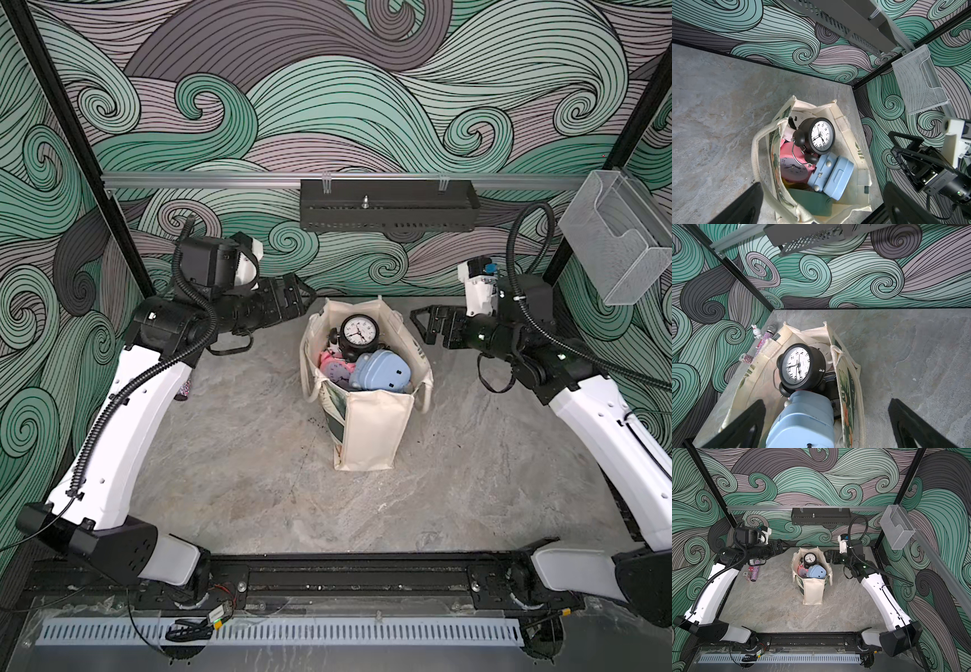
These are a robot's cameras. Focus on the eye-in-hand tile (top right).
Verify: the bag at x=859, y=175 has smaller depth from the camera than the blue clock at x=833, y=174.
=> no
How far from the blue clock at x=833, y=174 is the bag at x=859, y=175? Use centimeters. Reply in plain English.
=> The bag at x=859, y=175 and the blue clock at x=833, y=174 are 10.5 cm apart.
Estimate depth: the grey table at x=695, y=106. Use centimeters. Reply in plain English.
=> In this image, the depth of the grey table at x=695, y=106 is roughly 37.3 cm.
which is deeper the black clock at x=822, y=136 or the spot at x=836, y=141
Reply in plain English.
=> Between the black clock at x=822, y=136 and the spot at x=836, y=141, the object deeper in the scene is the spot at x=836, y=141.
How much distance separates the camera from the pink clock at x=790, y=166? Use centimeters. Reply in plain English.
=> From the viewpoint of this photo, the pink clock at x=790, y=166 is 32.0 cm away.
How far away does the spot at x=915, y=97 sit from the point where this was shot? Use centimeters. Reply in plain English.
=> The spot at x=915, y=97 has a depth from the camera of 59.4 cm.
